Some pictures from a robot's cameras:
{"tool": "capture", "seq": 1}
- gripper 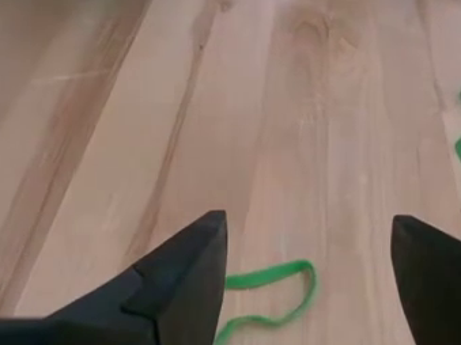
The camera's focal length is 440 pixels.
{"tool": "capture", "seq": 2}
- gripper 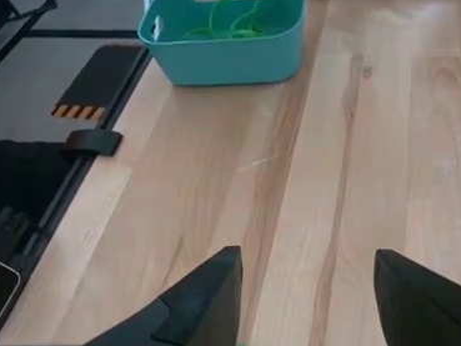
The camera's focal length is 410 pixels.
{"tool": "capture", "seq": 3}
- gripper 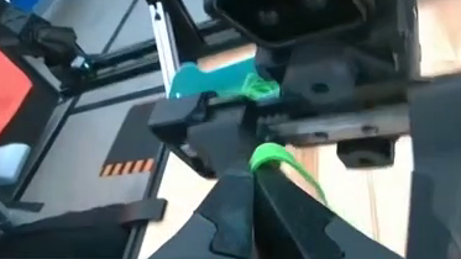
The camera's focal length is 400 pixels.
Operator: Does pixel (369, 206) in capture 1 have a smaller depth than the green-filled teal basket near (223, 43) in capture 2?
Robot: Yes
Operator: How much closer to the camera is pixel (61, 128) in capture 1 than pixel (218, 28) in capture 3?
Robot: 35.1 cm
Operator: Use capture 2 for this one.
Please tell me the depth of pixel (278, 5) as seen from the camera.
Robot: 42.1 cm
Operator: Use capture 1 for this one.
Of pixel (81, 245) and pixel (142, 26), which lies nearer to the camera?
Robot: Pixel (81, 245)
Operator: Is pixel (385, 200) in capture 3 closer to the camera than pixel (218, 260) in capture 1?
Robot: No
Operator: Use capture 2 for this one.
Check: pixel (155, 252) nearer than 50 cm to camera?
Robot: Yes
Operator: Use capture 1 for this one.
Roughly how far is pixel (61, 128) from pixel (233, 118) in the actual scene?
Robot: 10.0 cm
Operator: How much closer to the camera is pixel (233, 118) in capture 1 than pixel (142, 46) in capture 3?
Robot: 38.6 cm
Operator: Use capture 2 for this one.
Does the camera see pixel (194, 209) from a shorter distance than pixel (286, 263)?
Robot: No
